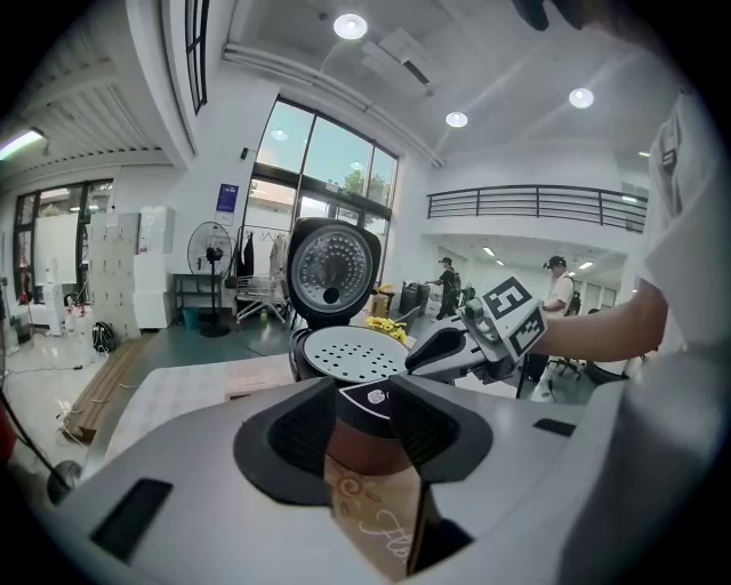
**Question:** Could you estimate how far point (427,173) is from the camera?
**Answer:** Approx. 4557 mm.

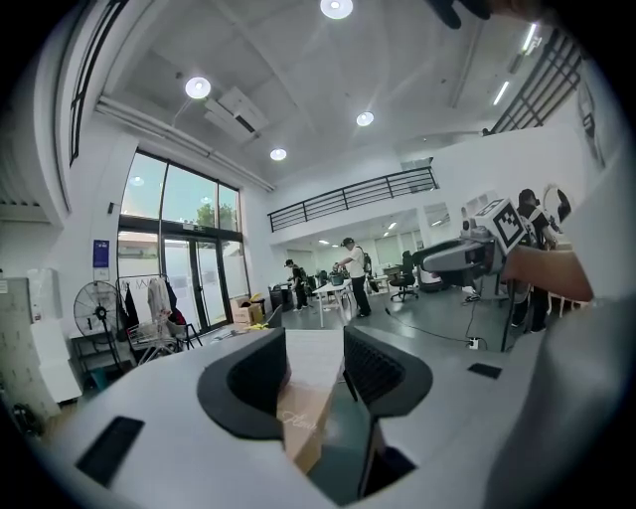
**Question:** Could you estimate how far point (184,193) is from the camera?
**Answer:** Approx. 3023 mm.

